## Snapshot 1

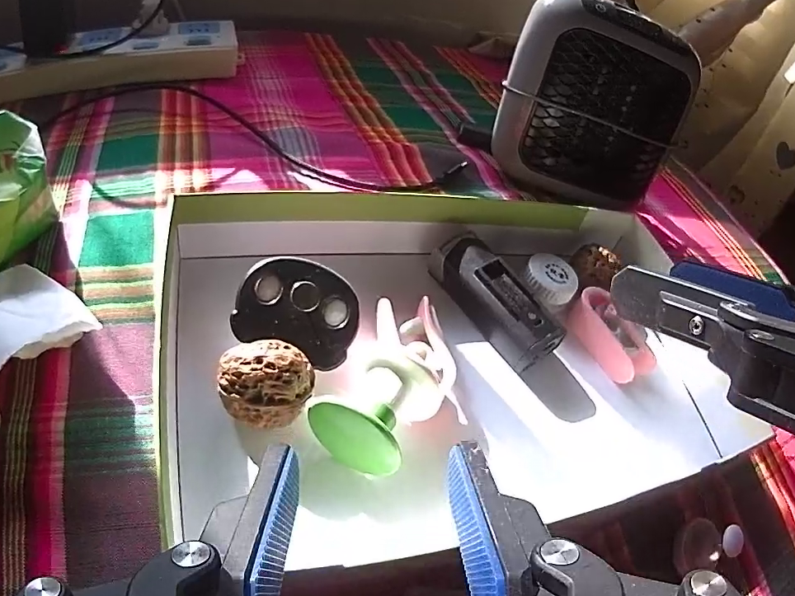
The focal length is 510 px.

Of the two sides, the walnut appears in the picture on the left.
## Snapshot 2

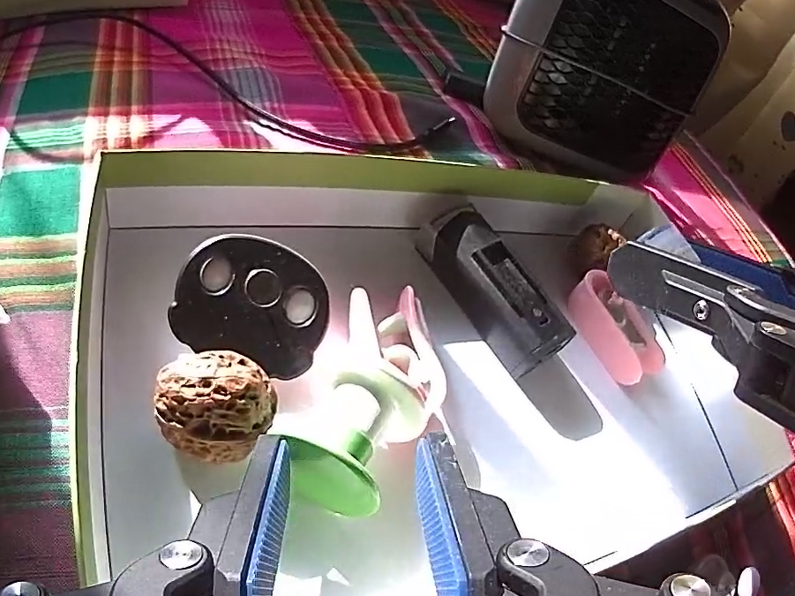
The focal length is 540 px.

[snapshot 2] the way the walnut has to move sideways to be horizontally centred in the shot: right.
